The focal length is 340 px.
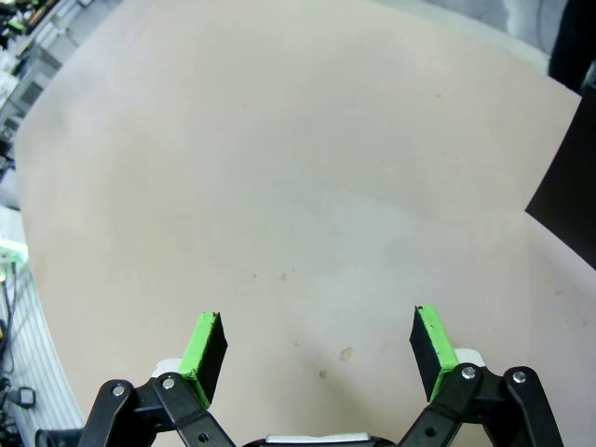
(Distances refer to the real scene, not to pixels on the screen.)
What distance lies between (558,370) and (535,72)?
0.270 meters

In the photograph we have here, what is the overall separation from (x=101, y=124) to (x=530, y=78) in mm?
587

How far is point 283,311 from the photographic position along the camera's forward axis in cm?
26.5

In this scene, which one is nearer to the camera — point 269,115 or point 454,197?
point 454,197

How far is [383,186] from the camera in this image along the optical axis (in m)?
0.269

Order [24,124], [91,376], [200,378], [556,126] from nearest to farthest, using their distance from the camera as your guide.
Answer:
[200,378] < [556,126] < [91,376] < [24,124]

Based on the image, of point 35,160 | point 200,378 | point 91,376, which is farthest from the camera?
point 35,160

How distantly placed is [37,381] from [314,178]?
76.6 centimetres

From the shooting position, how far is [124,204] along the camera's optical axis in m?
0.377

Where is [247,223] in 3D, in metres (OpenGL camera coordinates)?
(-0.045, 0.006, -0.303)

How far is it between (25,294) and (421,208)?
35.08 inches

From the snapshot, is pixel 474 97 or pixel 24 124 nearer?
pixel 474 97

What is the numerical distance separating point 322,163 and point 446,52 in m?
0.178

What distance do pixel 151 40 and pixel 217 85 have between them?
0.269 metres

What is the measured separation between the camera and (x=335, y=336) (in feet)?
0.800

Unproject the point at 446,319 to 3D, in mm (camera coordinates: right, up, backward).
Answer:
(105, -63, -220)

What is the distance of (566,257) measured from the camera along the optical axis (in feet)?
0.649

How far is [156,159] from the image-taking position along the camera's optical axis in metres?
0.380

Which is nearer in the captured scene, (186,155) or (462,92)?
(462,92)

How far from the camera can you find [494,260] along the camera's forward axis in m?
0.220

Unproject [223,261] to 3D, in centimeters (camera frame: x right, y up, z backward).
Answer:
(-6.7, -2.7, -29.9)

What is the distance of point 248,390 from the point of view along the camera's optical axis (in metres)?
0.252

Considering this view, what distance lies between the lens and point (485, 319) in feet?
0.686
